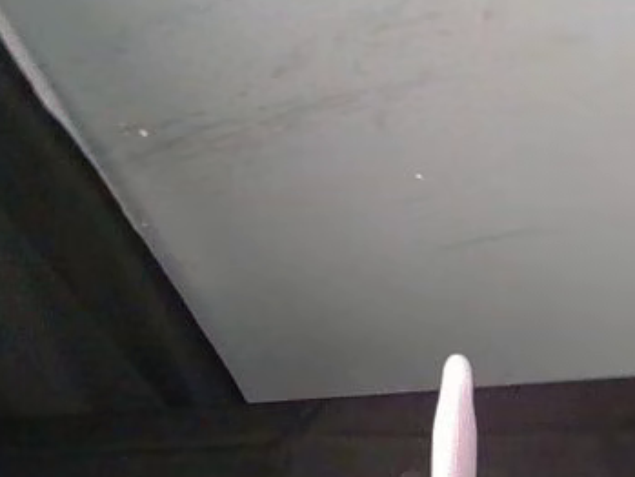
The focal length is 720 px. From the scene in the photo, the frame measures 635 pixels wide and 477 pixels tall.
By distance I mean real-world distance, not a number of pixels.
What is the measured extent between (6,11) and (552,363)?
2.535ft

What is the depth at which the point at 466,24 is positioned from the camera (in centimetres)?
65.4

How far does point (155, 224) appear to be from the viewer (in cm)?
98.5

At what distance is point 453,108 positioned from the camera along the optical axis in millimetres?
705

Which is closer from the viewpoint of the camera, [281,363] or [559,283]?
[559,283]

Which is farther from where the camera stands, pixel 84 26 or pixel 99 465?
pixel 84 26

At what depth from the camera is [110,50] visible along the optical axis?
0.856 m

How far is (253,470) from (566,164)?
412 mm

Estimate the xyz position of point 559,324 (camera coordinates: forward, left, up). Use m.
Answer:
(0.792, -0.275, -0.099)

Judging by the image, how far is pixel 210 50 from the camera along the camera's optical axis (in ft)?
2.606

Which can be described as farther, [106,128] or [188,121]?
[106,128]

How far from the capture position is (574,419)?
405 mm

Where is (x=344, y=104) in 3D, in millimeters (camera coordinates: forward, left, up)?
(759, -30, 142)

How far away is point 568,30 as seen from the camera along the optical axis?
617mm

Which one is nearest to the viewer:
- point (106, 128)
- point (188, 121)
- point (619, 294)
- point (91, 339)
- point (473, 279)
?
point (619, 294)

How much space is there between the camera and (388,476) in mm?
440

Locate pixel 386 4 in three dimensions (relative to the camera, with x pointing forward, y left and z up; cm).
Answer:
(67.9, -6.7, 22.4)

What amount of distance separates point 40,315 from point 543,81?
26.99 inches

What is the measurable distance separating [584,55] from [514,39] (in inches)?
2.61

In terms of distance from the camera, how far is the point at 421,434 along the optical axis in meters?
0.456

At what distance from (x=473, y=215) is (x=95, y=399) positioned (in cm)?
57.5

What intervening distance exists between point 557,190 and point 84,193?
57.8 cm

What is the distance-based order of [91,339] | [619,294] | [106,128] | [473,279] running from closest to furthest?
[619,294], [473,279], [106,128], [91,339]
